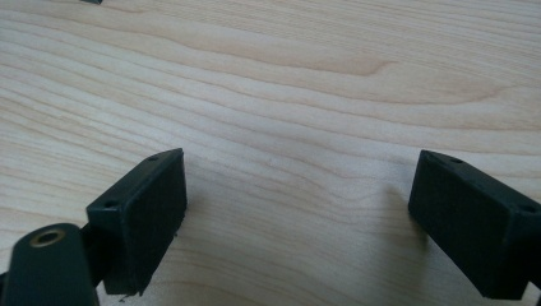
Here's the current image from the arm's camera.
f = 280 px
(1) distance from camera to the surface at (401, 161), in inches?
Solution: ~4.3 in
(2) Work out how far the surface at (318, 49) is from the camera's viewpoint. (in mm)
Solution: ~138 mm
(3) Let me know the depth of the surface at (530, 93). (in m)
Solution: ~0.124 m
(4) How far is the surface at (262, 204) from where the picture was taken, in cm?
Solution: ~10.2 cm
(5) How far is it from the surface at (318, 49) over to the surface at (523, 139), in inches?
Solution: ~3.8 in
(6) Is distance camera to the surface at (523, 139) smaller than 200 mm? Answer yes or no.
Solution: yes
